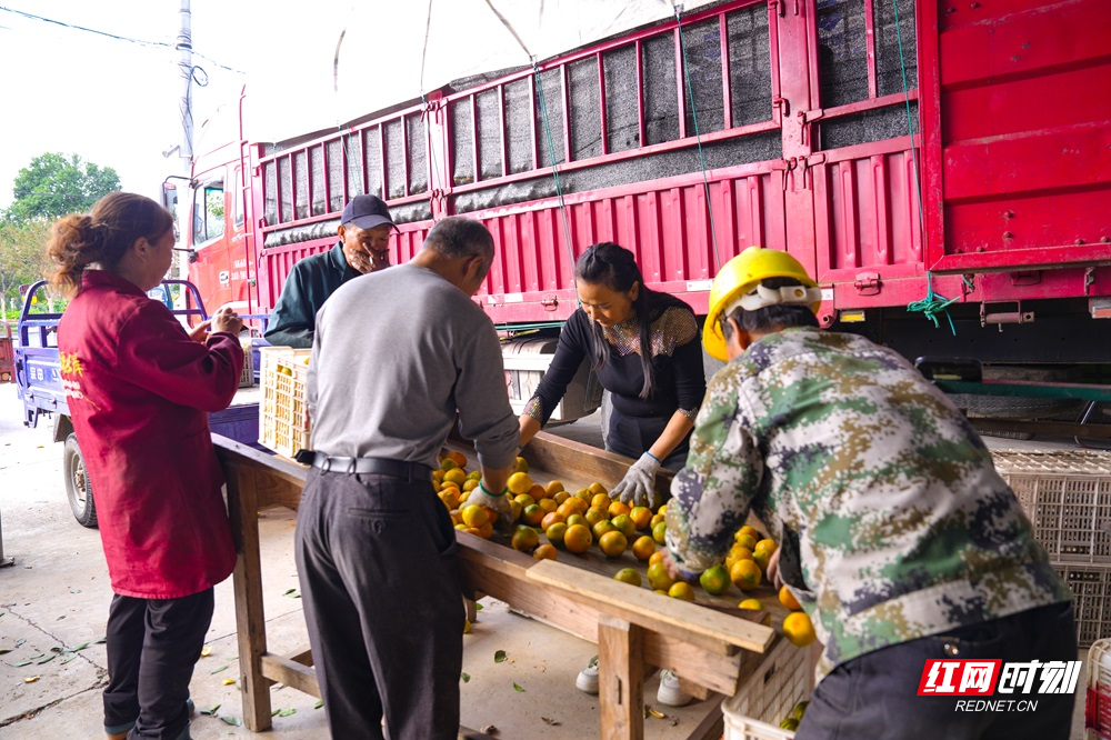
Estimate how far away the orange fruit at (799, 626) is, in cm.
187.0
